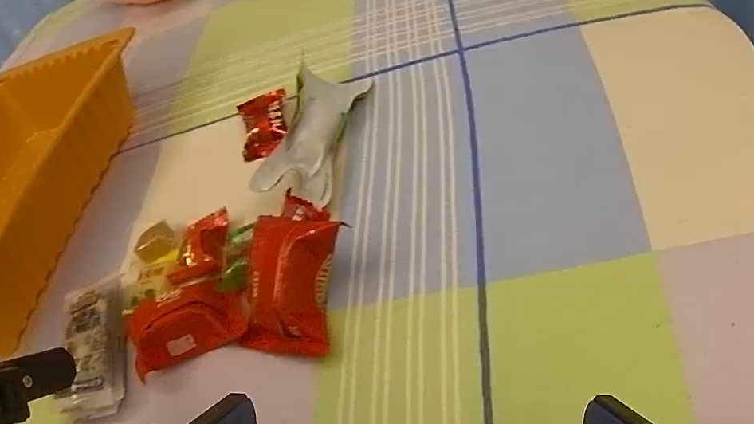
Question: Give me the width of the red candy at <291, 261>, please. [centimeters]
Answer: 3.5 centimeters

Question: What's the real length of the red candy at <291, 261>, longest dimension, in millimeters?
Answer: 60 millimeters

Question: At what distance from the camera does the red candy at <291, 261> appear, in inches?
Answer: 9.8 inches

